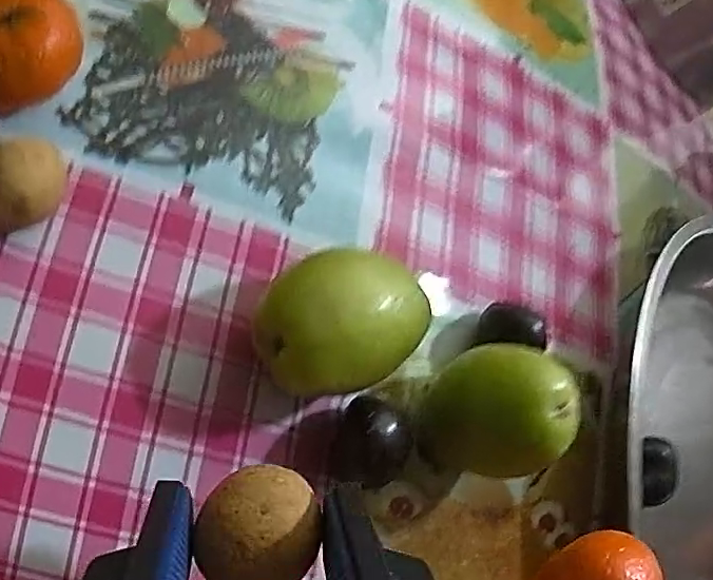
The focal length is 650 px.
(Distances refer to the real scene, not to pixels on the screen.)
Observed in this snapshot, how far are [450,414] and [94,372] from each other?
0.10 m

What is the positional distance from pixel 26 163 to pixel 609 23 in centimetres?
33.3

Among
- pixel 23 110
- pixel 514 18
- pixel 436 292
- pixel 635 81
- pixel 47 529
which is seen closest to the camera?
pixel 47 529

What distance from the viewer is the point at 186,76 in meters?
0.19

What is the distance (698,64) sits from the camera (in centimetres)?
35.9

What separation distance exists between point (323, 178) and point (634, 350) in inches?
4.92

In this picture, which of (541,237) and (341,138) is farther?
(541,237)

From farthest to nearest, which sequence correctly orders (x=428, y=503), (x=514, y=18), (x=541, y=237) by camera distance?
1. (x=514, y=18)
2. (x=541, y=237)
3. (x=428, y=503)

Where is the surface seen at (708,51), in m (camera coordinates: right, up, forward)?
(0.228, 0.151, 0.349)

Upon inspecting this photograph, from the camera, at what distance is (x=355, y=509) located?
0.11m

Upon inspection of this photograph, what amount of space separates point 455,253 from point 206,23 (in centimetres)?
11.6

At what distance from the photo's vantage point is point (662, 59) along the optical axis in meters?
0.37

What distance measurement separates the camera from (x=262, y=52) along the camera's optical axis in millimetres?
207

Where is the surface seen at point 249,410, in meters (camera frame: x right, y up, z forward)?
(-0.029, -0.033, 0.173)

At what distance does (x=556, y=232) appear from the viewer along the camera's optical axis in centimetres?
25.9

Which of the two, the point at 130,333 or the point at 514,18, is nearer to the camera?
the point at 130,333

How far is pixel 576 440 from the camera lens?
237 mm

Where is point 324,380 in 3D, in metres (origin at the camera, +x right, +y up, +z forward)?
(-0.008, -0.022, 0.157)

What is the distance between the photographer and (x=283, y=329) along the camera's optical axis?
0.15 meters

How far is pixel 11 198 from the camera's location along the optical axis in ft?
0.45

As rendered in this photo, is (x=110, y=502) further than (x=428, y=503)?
No

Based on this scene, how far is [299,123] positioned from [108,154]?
0.06 metres

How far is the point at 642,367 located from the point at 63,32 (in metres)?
0.21
